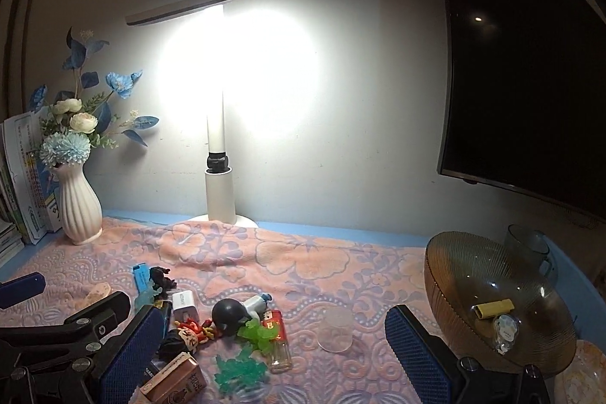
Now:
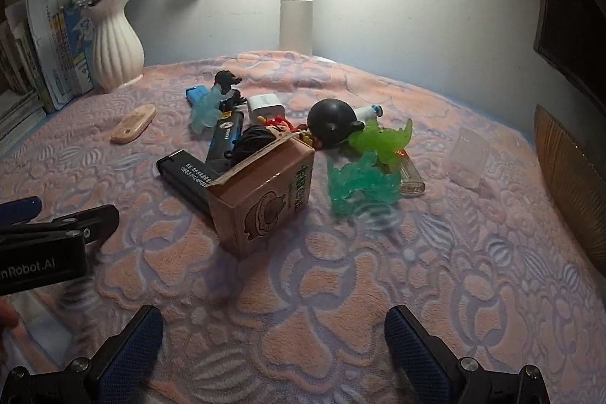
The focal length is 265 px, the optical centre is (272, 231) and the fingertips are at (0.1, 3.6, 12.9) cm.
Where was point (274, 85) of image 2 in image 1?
[198, 265]
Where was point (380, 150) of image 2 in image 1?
[258, 341]
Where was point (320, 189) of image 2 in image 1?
[211, 378]
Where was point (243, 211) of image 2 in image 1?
[159, 403]
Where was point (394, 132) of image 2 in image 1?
[267, 328]
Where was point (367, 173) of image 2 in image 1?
[244, 363]
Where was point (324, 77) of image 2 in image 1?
[237, 254]
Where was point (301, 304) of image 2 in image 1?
out of view
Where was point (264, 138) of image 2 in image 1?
[176, 344]
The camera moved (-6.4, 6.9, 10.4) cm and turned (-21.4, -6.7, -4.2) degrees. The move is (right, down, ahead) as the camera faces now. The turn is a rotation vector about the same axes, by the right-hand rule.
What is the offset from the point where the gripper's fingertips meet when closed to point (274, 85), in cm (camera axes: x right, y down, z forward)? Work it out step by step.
In image 1: (198, 265)
Lens distortion: too large to triangulate
Estimated depth: about 26.8 cm
Right of the camera: about 0.2 cm
Down from the camera: about -16.6 cm
Offset = (right, down, depth) - fingertips = (0.2, -16.6, 26.8) - (0.1, 3.6, 12.9) = (0.1, -20.2, 13.9) cm
Between the fingers? no
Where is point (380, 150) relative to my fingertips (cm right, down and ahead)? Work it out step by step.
In image 1: (258, 341)
Lens distortion: too large to triangulate
Estimated depth: about 17.2 cm
Right of the camera: about 7.7 cm
Down from the camera: about -5.8 cm
Offset = (right, down, depth) - fingertips = (7.7, -5.8, 17.2) - (0.1, 3.6, 12.9) = (7.6, -9.4, 4.3) cm
Between the fingers? no
